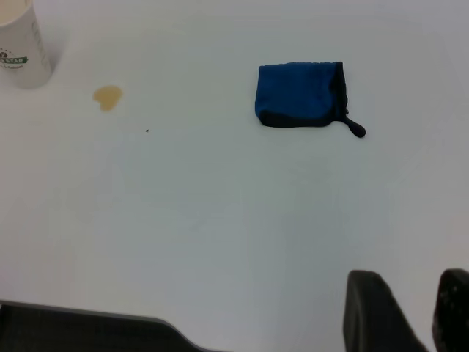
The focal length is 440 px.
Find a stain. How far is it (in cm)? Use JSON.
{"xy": [107, 97], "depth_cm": 63.6}
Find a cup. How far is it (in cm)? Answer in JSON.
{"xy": [22, 44], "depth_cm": 58.1}
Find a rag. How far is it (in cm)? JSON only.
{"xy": [296, 93], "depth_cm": 62.2}
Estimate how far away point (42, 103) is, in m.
0.632
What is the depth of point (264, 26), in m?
0.714
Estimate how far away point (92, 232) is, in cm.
52.2
